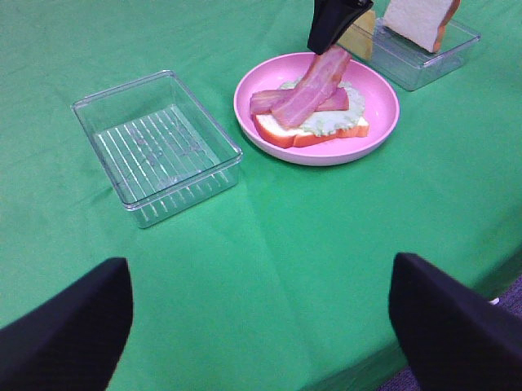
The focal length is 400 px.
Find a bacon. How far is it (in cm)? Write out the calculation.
Position in the image: (316, 87)
Edges: (280, 125), (344, 50)
Apparent span = √((344 − 280)² + (125 − 50)²) = 99 px
Physical span ≈ 13.0 cm
Depth = focal length × physical span / apparent span = 400 × 13.0 / 99 = 52.5 cm
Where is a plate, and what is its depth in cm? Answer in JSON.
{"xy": [283, 68], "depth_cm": 58.2}
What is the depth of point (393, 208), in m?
0.445
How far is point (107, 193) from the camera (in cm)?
45.9
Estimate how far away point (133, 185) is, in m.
0.466
